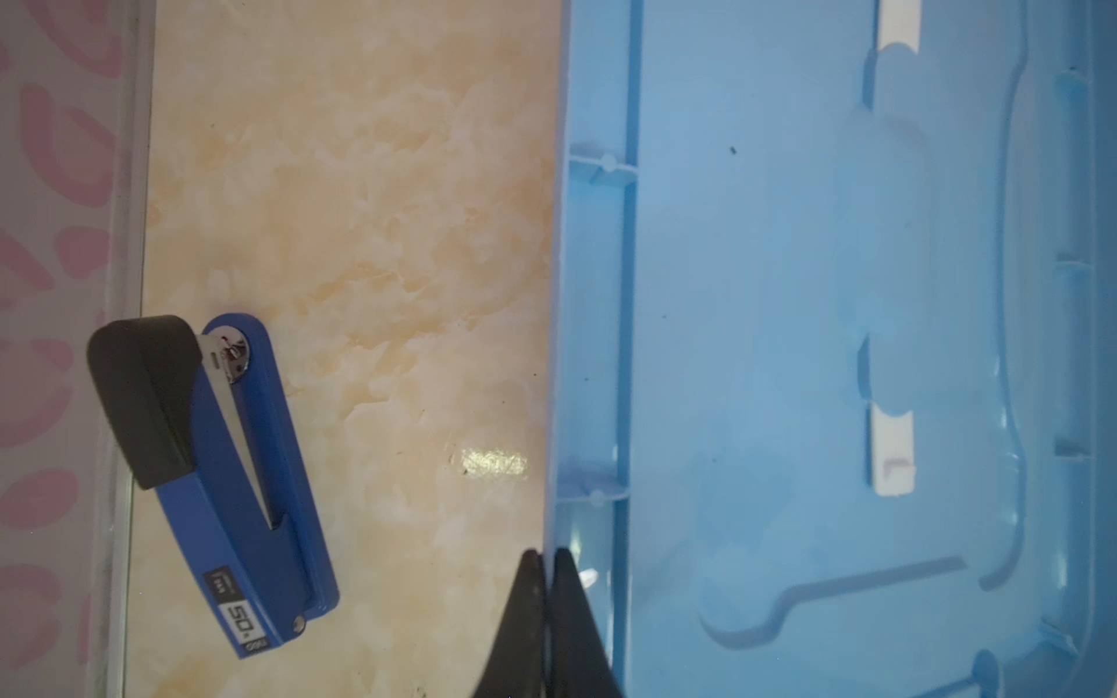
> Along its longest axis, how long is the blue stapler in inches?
5.6
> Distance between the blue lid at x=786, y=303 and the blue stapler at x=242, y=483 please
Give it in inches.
9.0
